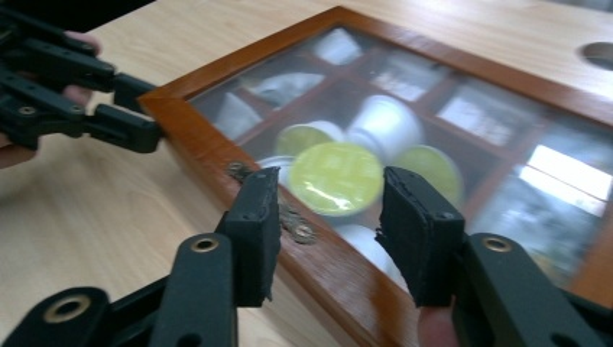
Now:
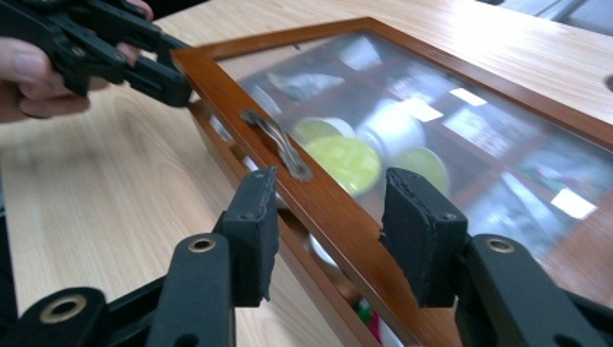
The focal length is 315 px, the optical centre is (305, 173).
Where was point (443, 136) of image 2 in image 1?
[440, 129]
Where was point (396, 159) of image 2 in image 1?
[396, 160]
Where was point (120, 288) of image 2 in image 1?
hidden
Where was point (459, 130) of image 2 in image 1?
[456, 121]
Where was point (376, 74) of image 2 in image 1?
[358, 68]
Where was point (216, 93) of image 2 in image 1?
moved
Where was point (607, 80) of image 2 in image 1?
[582, 51]
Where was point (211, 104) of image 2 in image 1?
moved
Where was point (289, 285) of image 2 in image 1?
[298, 315]
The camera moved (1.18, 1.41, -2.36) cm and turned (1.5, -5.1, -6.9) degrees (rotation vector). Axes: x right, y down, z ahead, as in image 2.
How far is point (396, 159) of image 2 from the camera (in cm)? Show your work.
Match in image 1: (396, 160)
Lens distortion: small
With the camera's turn undone = (396, 160) rotated by (-1.5, 5.1, 6.9) degrees = (428, 181)
Parallax in x = 428 - 396 = 32 px
Pixels from centre = 428 - 305 = 123 px
Depth = (focal length · move right - pixels from centre · move ahead) / parallax = (315 · 1.18 - 123 · (-2.36)) / 32 = (371.7 - (-290.28)) / 32 = 661.98 / 32 = 20.7 cm
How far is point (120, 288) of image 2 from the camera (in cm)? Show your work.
Match in image 1: hidden, so can't triangulate
Depth by eye ≈ 21.4 cm
